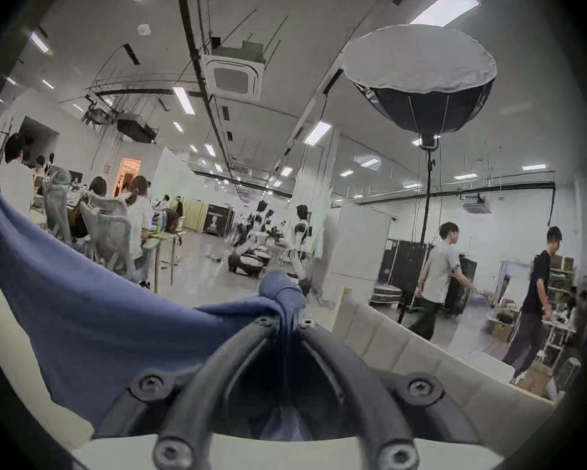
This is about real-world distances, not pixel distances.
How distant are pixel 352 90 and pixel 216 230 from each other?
653.3 cm

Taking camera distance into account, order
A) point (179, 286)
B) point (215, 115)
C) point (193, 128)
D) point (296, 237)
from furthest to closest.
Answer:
1. point (193, 128)
2. point (215, 115)
3. point (296, 237)
4. point (179, 286)

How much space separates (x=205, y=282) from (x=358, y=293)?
8.505 feet

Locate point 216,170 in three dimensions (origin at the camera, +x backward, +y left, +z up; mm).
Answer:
(-7246, 3322, 2753)

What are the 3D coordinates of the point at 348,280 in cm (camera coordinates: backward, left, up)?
(-304.1, -94.8, -77.7)

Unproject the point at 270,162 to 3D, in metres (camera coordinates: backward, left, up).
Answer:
(-7.724, 1.022, 3.208)

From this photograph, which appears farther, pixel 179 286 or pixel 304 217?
pixel 304 217

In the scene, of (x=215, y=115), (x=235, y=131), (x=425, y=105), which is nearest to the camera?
(x=425, y=105)

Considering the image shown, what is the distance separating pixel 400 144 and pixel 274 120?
4.479 metres

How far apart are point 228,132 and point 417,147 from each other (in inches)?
293.93

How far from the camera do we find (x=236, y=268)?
3.508 metres

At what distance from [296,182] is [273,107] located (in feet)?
8.704

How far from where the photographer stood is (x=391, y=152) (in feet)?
19.513

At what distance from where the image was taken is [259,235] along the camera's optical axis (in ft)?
11.621

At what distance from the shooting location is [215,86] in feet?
7.763

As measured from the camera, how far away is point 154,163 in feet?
16.056

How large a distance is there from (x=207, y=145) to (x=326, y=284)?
6713 millimetres

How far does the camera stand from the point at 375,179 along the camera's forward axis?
274.97 inches

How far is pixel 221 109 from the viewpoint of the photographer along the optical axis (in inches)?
213.16

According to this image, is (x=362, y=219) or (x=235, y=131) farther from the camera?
(x=235, y=131)

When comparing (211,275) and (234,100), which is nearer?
(211,275)

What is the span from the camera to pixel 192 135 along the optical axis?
5979 mm

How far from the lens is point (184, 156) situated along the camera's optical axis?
21.136ft
